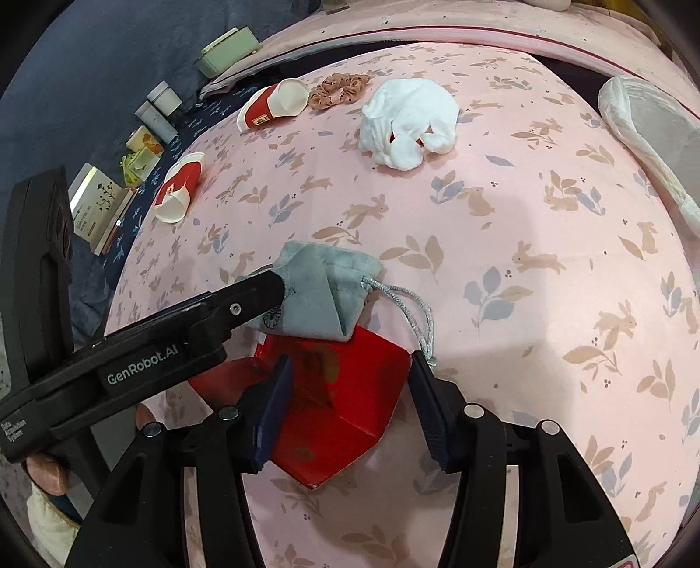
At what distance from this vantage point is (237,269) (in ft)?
0.646

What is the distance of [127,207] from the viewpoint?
0.537 meters

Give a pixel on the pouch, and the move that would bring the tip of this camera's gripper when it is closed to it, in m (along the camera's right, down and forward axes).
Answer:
(324, 288), offset (-0.015, -0.039, 0.005)

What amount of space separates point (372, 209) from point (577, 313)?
134 mm

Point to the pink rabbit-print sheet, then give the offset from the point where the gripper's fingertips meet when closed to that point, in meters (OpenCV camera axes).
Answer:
[502, 244], offset (0.078, -0.063, -0.004)

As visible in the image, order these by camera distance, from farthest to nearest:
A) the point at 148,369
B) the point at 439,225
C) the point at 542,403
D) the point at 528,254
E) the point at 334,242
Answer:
the point at 334,242, the point at 439,225, the point at 528,254, the point at 542,403, the point at 148,369

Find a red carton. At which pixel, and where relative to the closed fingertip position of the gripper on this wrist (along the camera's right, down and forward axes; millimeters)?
(345, 397), offset (-4, 12, -9)

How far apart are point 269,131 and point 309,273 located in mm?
243

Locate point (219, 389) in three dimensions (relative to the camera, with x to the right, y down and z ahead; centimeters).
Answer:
(-6.2, 4.4, 11.0)

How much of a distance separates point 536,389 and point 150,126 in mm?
1058

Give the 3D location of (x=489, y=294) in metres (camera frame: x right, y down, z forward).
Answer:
(0.067, 0.000, 0.119)

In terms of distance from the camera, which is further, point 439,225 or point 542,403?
point 439,225

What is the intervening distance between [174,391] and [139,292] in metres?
0.178

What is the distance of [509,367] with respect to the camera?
10.4 centimetres

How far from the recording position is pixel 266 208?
8.30 inches

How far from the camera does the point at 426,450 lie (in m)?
0.103

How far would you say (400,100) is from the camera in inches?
6.50

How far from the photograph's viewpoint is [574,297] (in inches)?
3.95

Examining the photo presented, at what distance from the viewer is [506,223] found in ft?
0.420

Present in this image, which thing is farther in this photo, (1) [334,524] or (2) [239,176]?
(2) [239,176]
